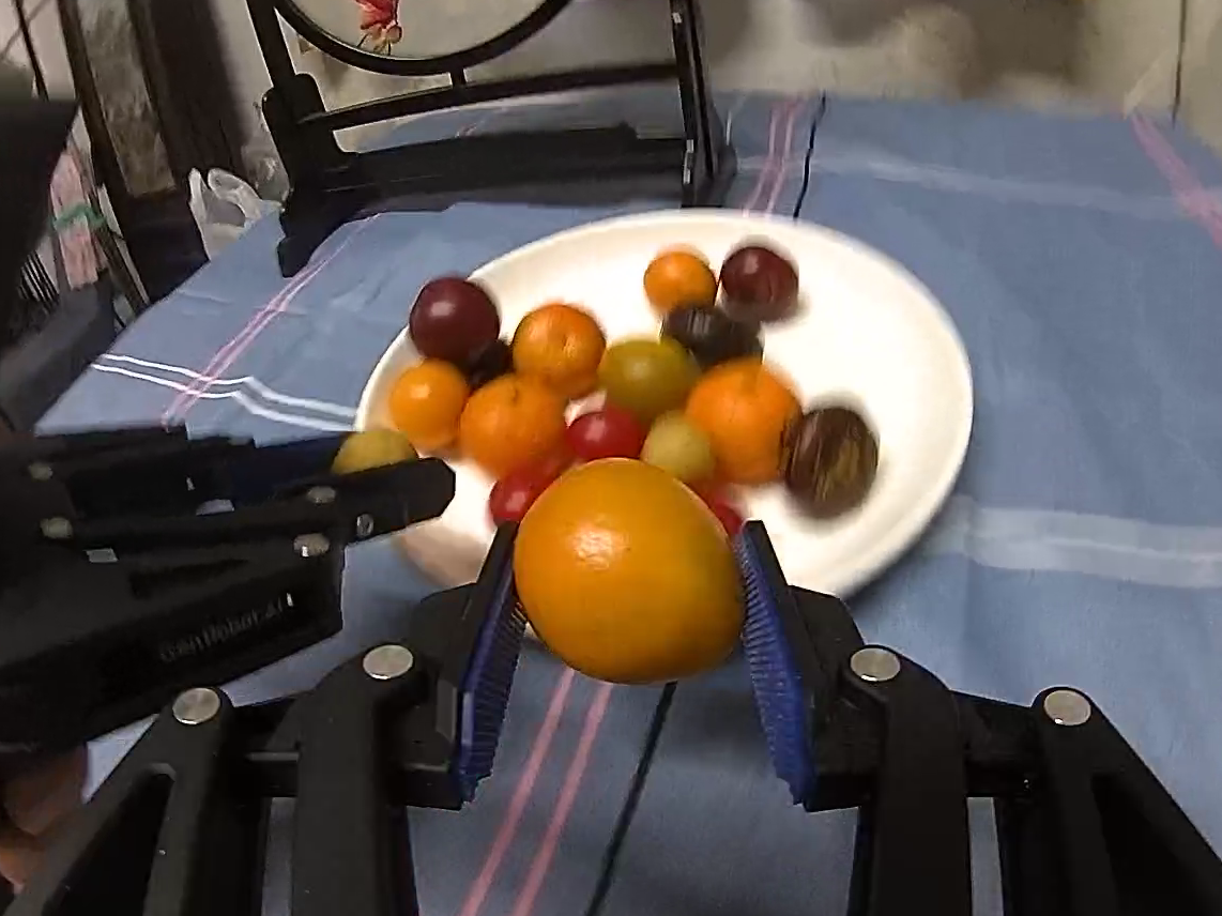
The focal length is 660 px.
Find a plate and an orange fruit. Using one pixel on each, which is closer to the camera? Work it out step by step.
Plate: at (871, 336), depth ≈ 29.0 cm
Orange fruit: at (621, 563), depth ≈ 9.6 cm
Depths: 9.6 < 29.0
Closer to the camera: orange fruit
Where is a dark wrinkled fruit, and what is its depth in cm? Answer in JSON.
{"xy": [829, 462], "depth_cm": 21.2}
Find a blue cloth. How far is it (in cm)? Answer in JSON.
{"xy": [1102, 288], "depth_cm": 30.3}
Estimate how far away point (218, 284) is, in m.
0.485
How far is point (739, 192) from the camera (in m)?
0.457
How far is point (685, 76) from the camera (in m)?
0.379
